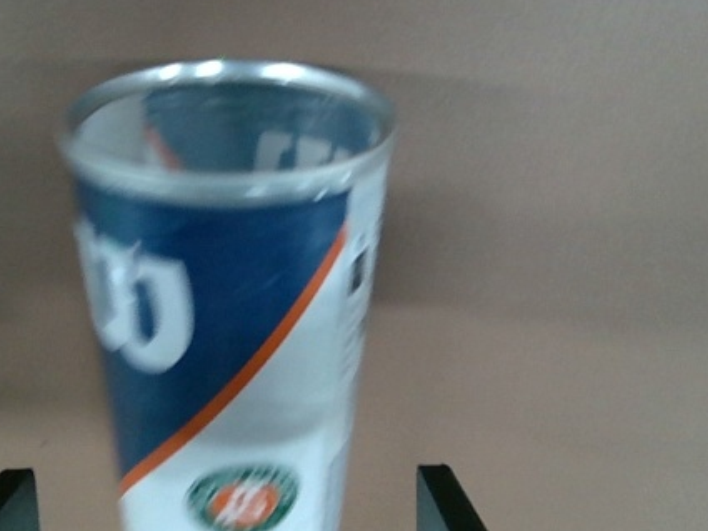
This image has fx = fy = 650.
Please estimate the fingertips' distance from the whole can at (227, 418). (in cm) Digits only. 2.3
